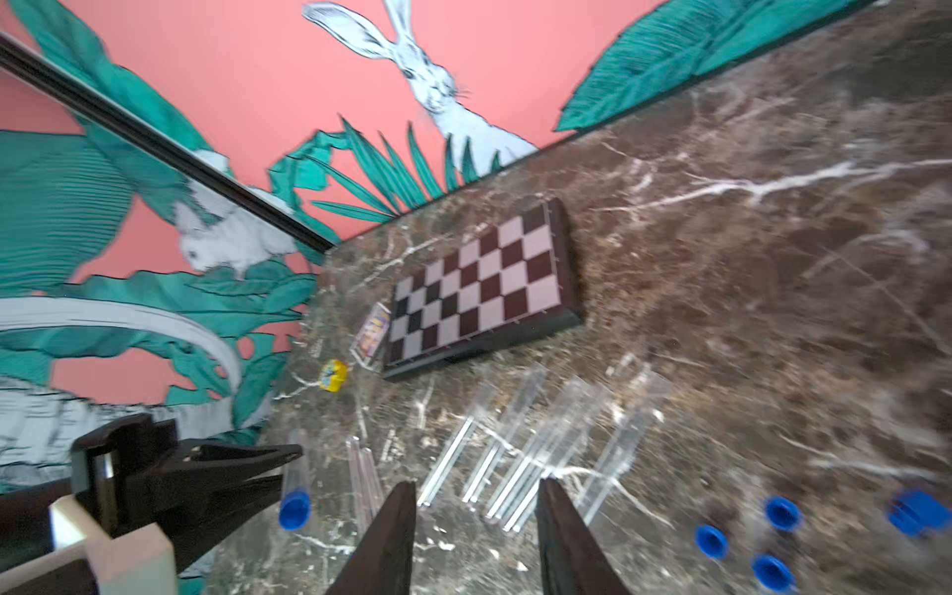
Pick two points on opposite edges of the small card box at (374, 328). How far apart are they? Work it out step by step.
True size ~ 9.0 cm
Edge pixels: (358, 360), (385, 307)
Size in pixels = sqrt((385 - 358)**2 + (360 - 307)**2) = 59 px
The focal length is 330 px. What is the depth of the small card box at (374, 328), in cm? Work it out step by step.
Distance = focal length * true size / size in pixels = 330 * 9.0 / 59 = 50.3 cm
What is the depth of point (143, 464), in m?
0.193
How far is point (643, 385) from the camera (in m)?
0.276
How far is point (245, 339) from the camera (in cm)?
73.2
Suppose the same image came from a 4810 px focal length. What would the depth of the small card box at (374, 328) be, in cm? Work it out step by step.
Distance = focal length * true size / size in pixels = 4810 * 9.0 / 59 = 733.7 cm
